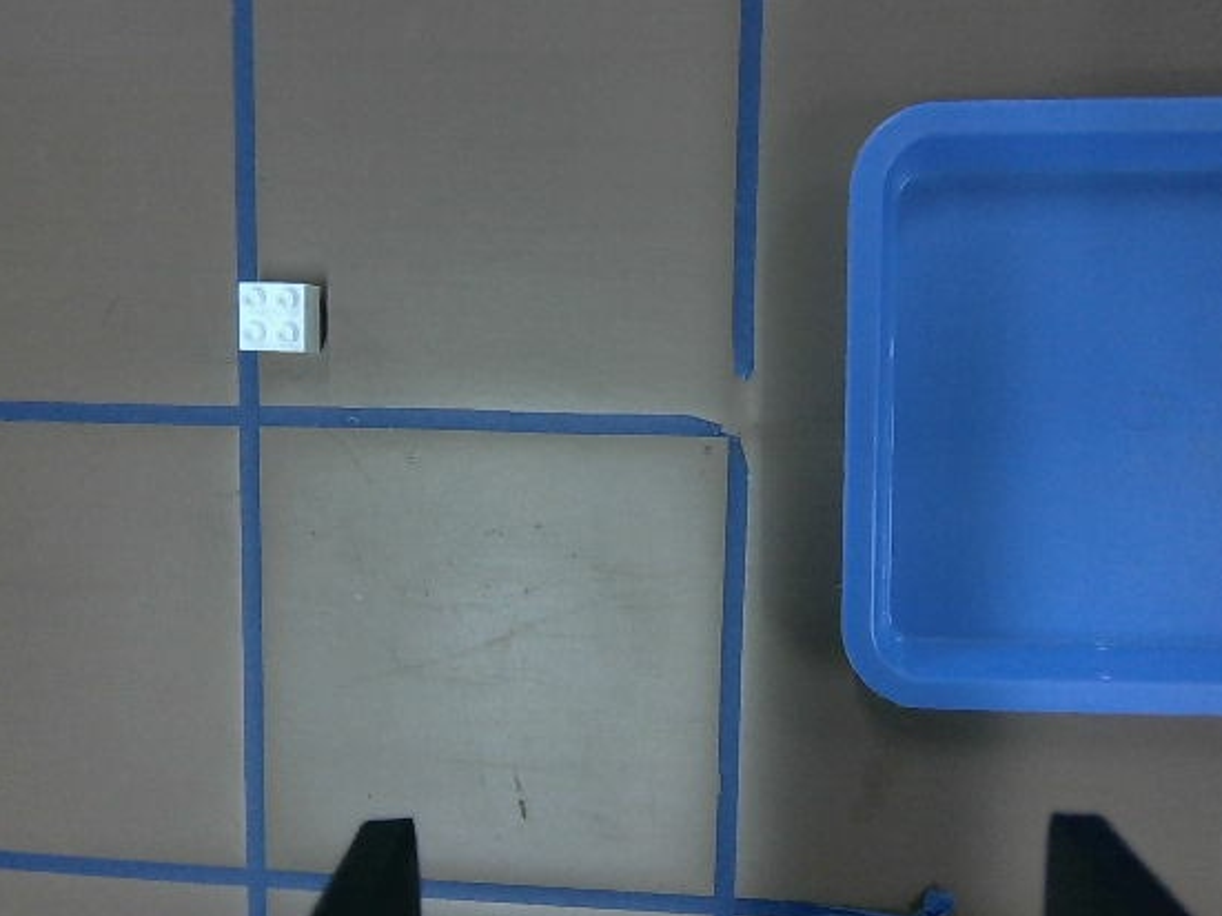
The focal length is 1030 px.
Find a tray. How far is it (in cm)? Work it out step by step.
Position in the image: (1103, 411)
Opposite edges: (1102, 100), (1102, 710)
Apparent size = 710 - 100 = 610 px
Actual size ≈ 26.4 cm
Depth = focal length × actual size / apparent size = 1030 × 26.4 / 610 = 44.6 cm
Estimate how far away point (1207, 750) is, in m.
0.486
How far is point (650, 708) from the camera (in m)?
0.507
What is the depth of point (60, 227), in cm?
50.8
